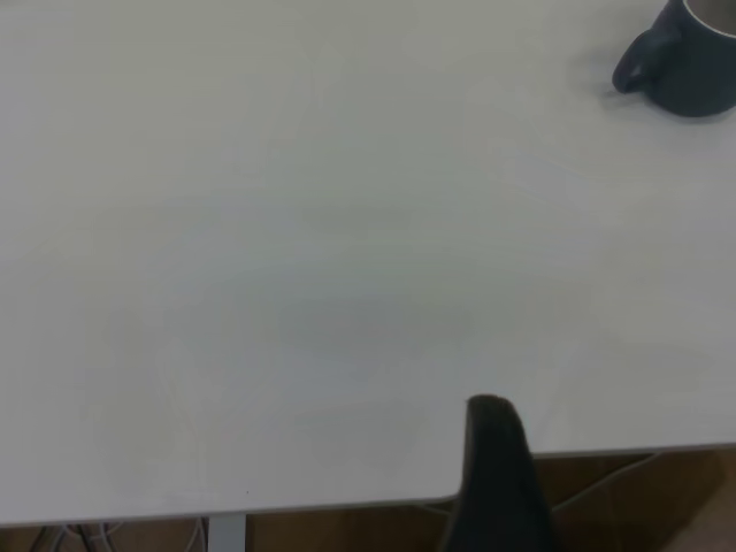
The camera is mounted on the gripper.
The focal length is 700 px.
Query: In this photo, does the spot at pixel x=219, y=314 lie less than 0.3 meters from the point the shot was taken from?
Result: No
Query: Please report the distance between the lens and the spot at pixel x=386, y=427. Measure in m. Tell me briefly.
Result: Its depth is about 0.465 meters.
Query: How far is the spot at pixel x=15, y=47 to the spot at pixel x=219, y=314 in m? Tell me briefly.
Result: Just about 0.307 meters.
